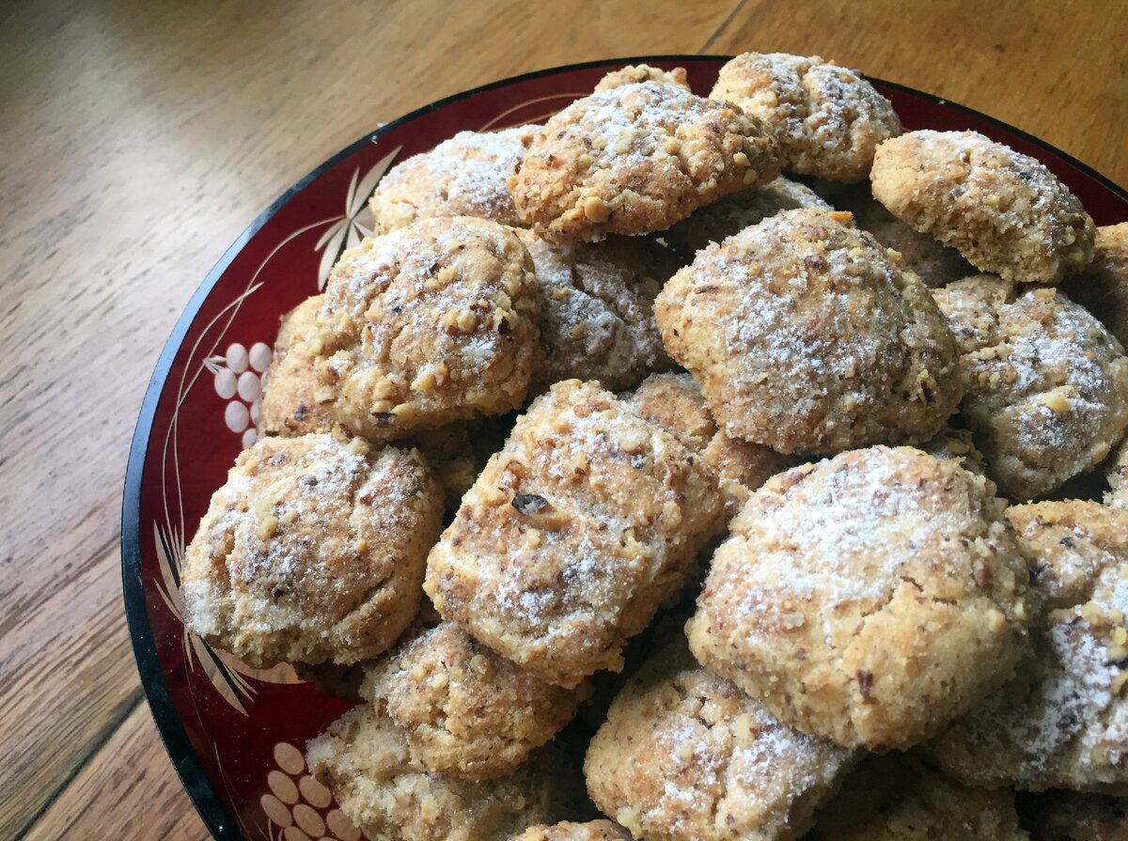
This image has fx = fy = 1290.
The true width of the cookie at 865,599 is 5.2 cm.
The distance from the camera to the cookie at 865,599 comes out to 19.3 cm.
